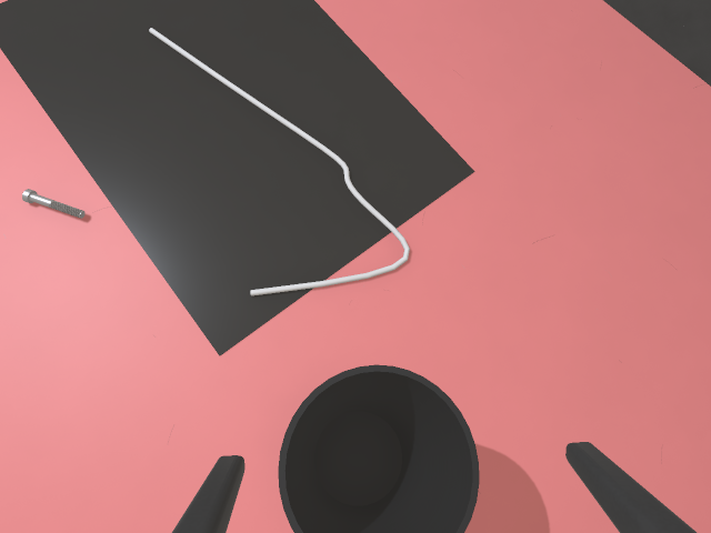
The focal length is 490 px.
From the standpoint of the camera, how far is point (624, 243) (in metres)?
0.378

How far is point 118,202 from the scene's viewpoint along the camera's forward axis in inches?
13.83

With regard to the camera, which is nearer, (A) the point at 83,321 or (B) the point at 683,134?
(A) the point at 83,321

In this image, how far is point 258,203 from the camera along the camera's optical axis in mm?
361

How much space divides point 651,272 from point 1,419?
0.457 m

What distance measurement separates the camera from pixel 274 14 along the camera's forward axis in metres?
0.420

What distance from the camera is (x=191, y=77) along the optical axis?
39.2 cm

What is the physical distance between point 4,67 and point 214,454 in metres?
0.338

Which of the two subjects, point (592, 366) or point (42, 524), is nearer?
point (42, 524)

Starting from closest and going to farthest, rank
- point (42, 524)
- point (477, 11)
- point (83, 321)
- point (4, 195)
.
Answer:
point (42, 524) → point (83, 321) → point (4, 195) → point (477, 11)

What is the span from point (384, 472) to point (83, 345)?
0.210m

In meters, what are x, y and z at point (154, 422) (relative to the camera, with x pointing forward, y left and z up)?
(0.306, 0.126, -0.098)

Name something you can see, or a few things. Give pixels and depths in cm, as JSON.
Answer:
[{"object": "bolt", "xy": [51, 203], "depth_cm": 33.9}, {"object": "cup", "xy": [378, 456], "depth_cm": 30.8}]

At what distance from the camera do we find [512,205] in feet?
1.246

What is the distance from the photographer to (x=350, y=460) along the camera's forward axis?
306 millimetres

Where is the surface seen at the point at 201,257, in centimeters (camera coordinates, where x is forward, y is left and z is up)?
(34.4, 10.8, 0.7)

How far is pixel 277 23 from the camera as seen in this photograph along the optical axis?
16.40 inches

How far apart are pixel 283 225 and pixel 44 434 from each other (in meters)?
0.200
